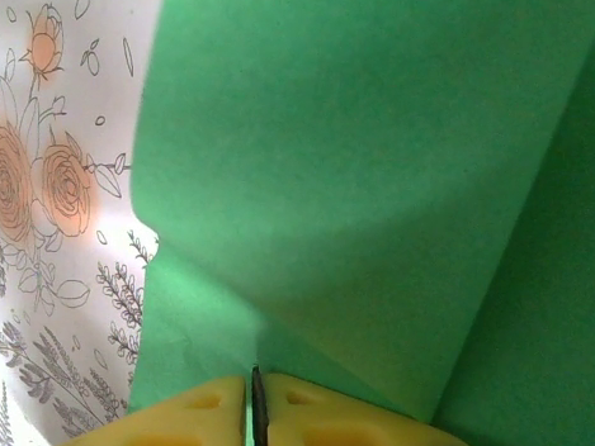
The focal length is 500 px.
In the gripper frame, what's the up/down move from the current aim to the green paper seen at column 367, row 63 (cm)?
6.1 cm up
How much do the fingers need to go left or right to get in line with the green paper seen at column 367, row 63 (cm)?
1.5 cm to the right
